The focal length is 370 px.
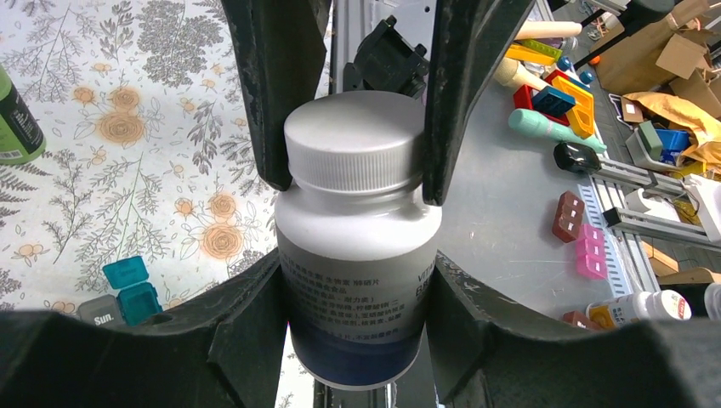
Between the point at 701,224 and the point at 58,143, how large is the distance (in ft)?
3.479

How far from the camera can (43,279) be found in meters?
0.318

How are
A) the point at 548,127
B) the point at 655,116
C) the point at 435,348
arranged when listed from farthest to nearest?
the point at 655,116 > the point at 548,127 > the point at 435,348

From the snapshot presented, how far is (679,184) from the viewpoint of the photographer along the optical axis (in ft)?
2.476

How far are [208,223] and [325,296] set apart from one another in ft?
1.084

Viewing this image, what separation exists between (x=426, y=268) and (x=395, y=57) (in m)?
0.357

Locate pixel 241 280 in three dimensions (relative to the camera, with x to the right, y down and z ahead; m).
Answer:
(-0.033, 0.020, 0.101)

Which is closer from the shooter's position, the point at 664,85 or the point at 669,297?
the point at 669,297

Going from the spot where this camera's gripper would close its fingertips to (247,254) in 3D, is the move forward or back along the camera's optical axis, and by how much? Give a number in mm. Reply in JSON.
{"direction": "forward", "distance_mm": 245}

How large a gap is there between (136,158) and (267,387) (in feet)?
1.237

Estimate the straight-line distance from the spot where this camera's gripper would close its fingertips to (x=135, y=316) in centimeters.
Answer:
26.7

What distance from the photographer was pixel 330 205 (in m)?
0.090

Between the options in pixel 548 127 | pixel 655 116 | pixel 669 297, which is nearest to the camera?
pixel 669 297

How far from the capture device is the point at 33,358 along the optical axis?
35 mm

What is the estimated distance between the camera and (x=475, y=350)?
78 mm

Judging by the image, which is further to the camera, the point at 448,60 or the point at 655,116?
the point at 655,116

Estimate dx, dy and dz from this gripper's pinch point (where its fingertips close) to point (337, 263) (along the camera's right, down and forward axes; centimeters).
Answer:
(-0.4, -0.4, -5.6)

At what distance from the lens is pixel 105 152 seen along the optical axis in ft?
1.263

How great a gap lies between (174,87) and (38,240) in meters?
0.225

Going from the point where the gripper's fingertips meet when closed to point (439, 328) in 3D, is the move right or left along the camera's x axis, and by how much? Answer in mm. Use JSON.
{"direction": "right", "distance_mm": 26}

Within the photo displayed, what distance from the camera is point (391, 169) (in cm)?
8.4

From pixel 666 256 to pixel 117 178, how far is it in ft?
6.910

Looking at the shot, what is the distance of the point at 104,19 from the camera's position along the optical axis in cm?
45.6

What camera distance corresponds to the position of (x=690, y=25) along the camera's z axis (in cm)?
228.9

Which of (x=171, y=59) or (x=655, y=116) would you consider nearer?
(x=171, y=59)

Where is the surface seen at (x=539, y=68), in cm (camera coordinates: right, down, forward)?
(35.5, -28.0, 72.7)

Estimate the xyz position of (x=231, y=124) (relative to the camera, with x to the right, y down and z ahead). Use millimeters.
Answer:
(-164, -105, 457)
